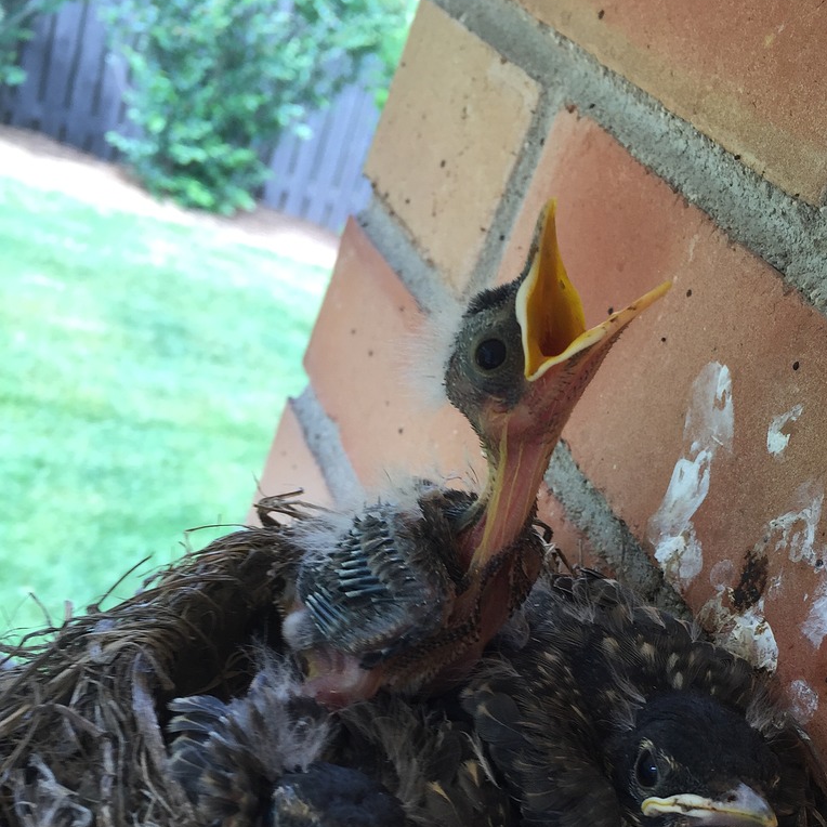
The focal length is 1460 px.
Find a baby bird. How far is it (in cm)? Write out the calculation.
Pixel: (441, 535)
Edges: (341, 705), (553, 202)
Apparent span = √((553 - 341)² + (705 - 202)²) = 546 px
Physical span ≈ 10.5 cm
Distance = focal length · physical span / apparent span = 1460 · 10.5 / 546 = 28.1 cm
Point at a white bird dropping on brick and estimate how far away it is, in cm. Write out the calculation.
Pixel: (693, 474)
Edges: (671, 579), (718, 363)
Apparent span = √((718 - 671)² + (579 - 363)²) = 221 px
Physical span ≈ 4.7 cm
Distance = focal length · physical span / apparent span = 1460 · 4.7 / 221 = 31.0 cm
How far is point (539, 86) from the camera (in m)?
0.36
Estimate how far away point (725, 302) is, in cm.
29.9
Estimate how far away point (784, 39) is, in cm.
28.2
